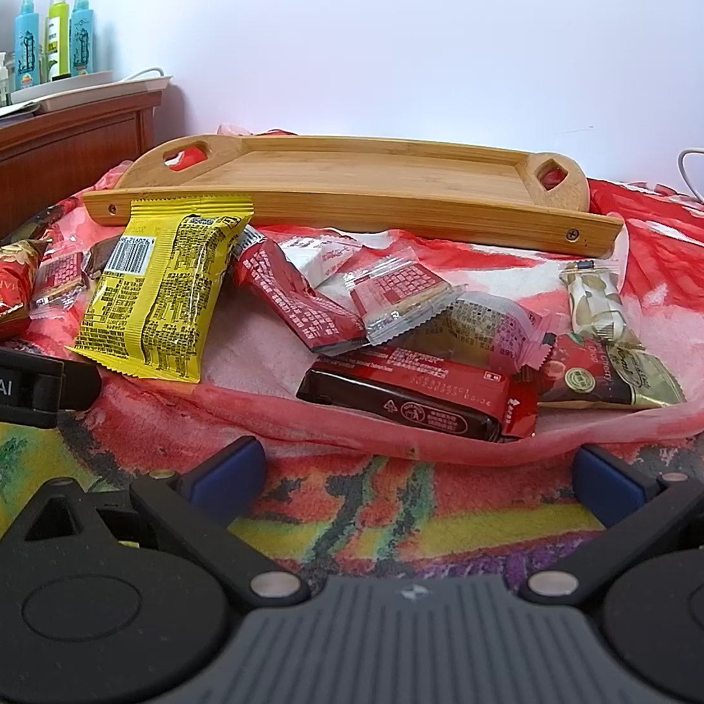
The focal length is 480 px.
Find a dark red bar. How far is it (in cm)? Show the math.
Position in the image: (416, 399)
Opposite edges: (314, 364), (535, 418)
Size in pixels = √((535 - 314)² + (418 - 364)²) = 228 px
Actual size ≈ 7.8 cm
Depth = focal length · actual size / size in pixels = 480 · 7.8 / 228 = 16.4 cm
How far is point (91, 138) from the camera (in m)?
0.490
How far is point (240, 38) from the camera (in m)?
0.627
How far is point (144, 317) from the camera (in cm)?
17.2
